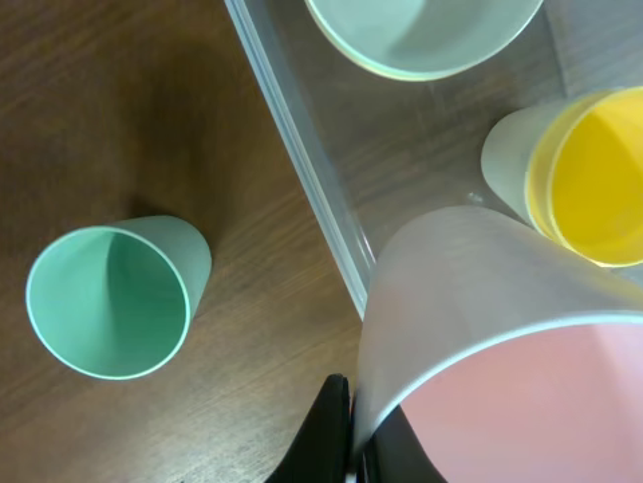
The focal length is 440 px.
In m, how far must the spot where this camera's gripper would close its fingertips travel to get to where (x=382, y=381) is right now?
0.02

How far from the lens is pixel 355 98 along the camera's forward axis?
0.27 metres

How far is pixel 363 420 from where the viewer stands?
73 mm

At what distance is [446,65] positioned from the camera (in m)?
0.21

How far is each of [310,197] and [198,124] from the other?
12.5cm

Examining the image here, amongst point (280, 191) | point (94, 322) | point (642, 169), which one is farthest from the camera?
point (280, 191)

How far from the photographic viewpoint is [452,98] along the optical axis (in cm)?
26.8

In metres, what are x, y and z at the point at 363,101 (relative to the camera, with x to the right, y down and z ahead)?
(0.027, -0.087, 0.270)

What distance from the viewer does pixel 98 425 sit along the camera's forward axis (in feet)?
1.09

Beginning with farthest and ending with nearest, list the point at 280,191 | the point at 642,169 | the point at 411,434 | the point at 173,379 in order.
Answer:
the point at 173,379 → the point at 280,191 → the point at 642,169 → the point at 411,434

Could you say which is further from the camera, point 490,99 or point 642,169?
point 490,99

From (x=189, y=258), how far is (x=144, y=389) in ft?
0.45

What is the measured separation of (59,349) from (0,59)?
17.6 centimetres

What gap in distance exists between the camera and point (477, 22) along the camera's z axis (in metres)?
0.22

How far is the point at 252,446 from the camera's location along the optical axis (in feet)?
1.10

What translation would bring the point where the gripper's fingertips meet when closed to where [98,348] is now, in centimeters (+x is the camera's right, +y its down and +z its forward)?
(-12.6, 2.3, 14.7)

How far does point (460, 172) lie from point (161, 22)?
0.666 ft

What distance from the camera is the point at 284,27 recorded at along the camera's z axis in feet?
0.86

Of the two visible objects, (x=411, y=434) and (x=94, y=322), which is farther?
(x=94, y=322)

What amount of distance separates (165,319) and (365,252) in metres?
0.13

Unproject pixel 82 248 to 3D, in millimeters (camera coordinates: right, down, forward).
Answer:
(-125, 4, 240)

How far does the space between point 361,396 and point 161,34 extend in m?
0.26

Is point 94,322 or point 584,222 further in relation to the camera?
point 94,322

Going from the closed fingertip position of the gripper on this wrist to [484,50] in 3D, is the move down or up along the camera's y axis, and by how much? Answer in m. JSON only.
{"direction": "up", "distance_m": 0.128}

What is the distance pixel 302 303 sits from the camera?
0.30 metres

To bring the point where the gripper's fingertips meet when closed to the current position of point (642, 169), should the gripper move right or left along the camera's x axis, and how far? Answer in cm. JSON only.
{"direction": "right", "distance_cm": 14.9}

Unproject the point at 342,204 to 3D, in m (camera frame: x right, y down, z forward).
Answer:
(0.014, -0.024, 0.287)
